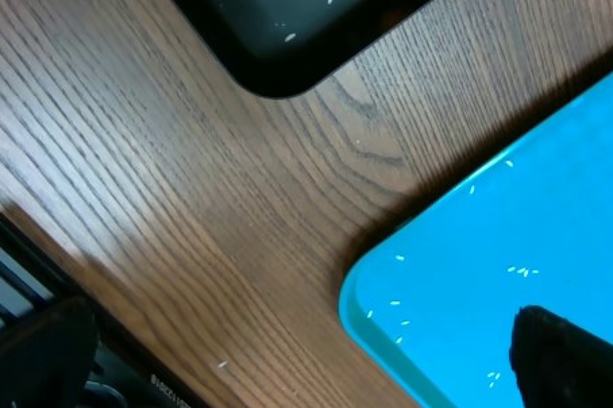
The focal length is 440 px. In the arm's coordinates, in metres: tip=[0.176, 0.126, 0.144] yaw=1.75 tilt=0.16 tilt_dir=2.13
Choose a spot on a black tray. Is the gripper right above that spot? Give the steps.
Black tray: at (251, 4)
Going straight down, the gripper lands at: (261, 119)
Error right in the image ≈ -0.004 m
Error up in the image ≈ 0.059 m
Image right, in the arm's axes = (cos(yaw), sin(yaw)) = (cos(1.75), sin(1.75)) = (-0.178, 0.984)
Image up, in the arm's axes = (-sin(yaw), cos(yaw)) = (-0.984, -0.178)
Move = error right × image right + error up × image up = -0.004 × (-0.178, 0.984) + 0.059 × (-0.984, -0.178) = (-0.057, -0.014) m
Goal = tip + move = (0.176, 0.126) + (-0.057, -0.014) = (0.119, 0.112) m
Length of the move = √((-0.057)² + (-0.014)²) = 0.059 m
Lined up (within 0.02 m)? 0.059 ≥ 0.02, so no
